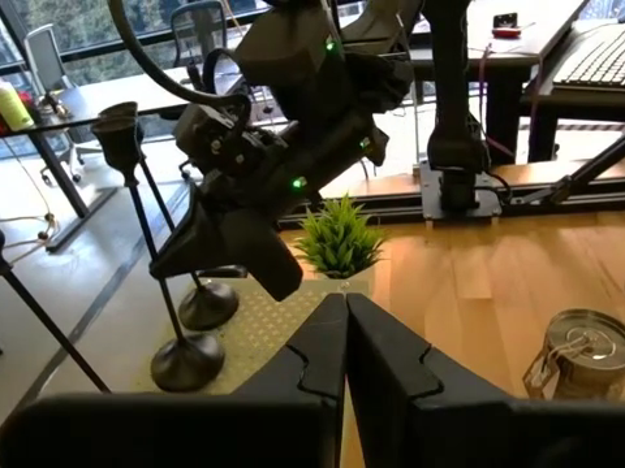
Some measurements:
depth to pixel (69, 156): 373.8cm
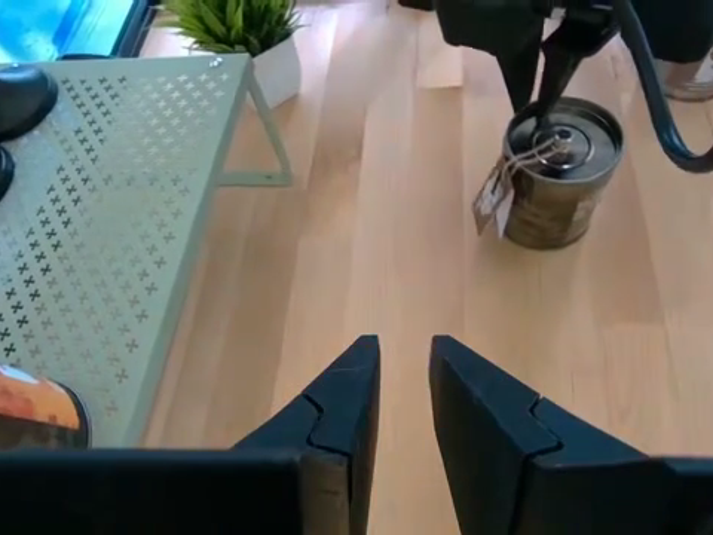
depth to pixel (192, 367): 38.5cm
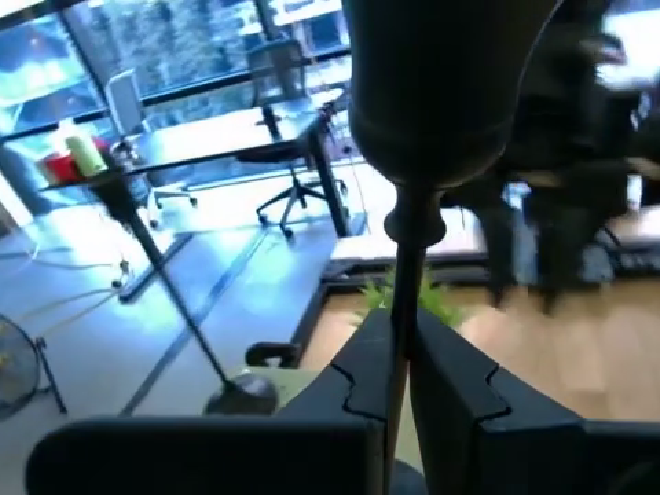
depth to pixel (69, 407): 213.5cm
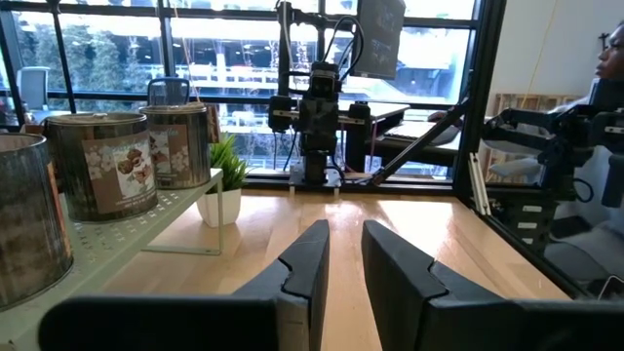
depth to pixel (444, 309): 5.2cm
